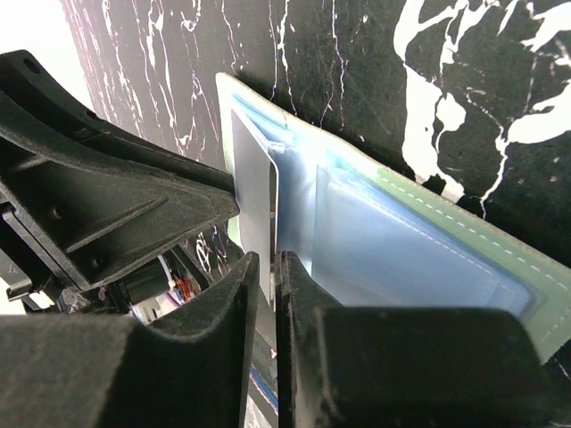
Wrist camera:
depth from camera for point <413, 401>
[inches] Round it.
It's about 1 in away.
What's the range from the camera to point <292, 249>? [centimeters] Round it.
16 cm.
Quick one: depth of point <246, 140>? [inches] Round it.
Approximately 6 in.
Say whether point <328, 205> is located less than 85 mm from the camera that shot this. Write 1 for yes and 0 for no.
0
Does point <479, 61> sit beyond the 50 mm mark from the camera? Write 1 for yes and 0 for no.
1
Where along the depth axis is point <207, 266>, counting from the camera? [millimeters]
Maybe 316 mm.
